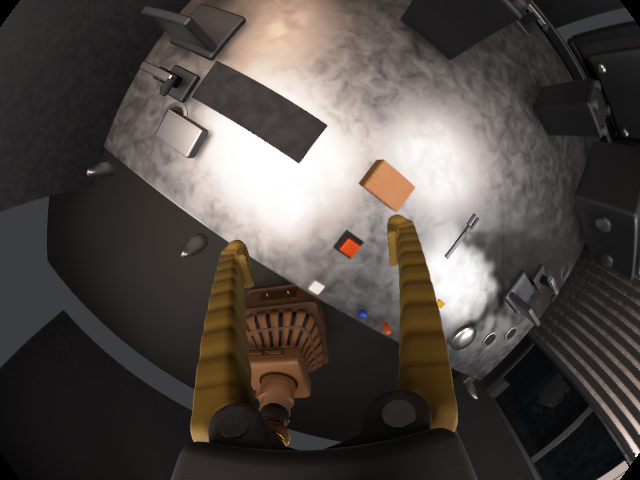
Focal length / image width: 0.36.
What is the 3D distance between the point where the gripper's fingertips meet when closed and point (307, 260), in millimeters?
498

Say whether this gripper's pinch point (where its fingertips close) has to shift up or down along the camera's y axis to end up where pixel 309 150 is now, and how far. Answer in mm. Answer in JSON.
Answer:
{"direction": "up", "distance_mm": 259}

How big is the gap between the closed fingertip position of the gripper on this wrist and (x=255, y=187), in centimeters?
48.5

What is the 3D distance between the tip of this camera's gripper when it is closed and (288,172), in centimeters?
46.1

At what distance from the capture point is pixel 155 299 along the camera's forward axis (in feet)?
5.636

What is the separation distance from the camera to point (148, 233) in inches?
59.90

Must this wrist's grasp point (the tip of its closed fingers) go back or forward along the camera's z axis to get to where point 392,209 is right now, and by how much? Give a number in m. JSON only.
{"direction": "forward", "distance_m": 0.389}

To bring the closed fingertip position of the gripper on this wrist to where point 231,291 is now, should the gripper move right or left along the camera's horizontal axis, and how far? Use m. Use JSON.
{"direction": "left", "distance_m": 0.054}

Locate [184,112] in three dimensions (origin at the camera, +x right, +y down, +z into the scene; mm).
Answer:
(-422, -397, 559)

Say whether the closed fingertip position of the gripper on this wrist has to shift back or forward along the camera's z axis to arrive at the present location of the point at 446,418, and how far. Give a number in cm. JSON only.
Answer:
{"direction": "back", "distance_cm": 18.9}

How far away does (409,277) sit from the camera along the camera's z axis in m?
0.120

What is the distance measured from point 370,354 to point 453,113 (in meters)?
1.994

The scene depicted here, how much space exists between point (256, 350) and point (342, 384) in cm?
143.4

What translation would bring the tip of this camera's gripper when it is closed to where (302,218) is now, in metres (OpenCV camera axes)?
(-0.050, -0.069, 0.451)

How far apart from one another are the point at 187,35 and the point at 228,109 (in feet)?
0.894

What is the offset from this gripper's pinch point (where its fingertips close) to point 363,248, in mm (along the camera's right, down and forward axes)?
(139, 21, 485)

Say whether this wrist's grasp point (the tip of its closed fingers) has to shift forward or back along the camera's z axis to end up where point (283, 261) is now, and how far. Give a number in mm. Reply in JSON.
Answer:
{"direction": "forward", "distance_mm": 493}

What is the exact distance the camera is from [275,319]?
1.276 m

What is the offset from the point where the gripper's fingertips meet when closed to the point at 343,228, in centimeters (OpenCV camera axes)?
(7.3, -4.0, 46.3)

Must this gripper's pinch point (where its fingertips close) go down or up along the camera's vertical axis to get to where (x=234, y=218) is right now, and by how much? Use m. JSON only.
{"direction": "up", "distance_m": 0.072}
